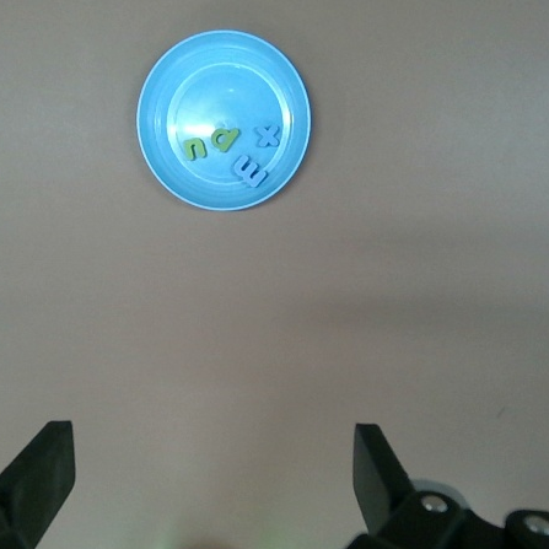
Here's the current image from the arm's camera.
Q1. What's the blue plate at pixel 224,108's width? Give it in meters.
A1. 0.198 m wide.

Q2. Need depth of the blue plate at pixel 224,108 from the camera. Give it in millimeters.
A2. That's 561 mm.

